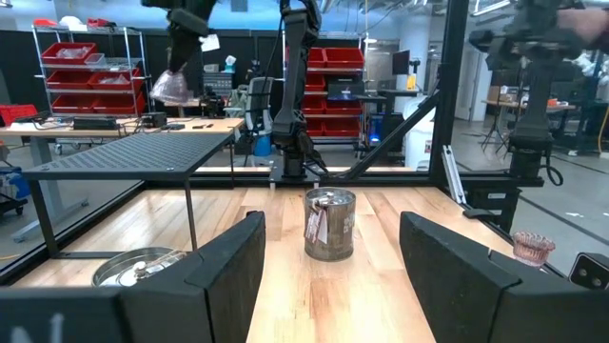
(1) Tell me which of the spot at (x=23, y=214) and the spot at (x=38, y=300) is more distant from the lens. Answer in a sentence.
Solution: The spot at (x=23, y=214) is farther.
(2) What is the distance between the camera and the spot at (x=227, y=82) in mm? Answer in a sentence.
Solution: It's about 4434 mm away.
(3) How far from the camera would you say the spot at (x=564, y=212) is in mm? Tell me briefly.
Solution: 2658 mm, roughly.
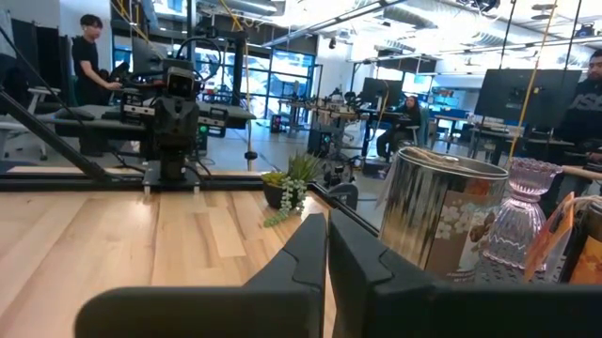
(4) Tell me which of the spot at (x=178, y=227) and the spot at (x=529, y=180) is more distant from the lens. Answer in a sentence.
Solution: The spot at (x=178, y=227) is farther.
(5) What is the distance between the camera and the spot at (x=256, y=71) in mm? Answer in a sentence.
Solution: It's about 5741 mm away.
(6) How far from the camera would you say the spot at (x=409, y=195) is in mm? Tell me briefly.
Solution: 210 mm, roughly.
